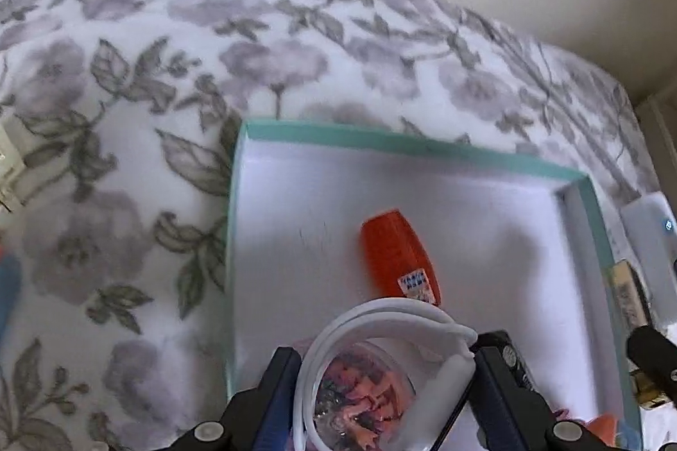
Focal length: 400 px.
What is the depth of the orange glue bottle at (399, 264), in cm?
19.0
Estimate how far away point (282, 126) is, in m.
0.179
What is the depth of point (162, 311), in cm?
15.9
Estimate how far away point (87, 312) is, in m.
0.144
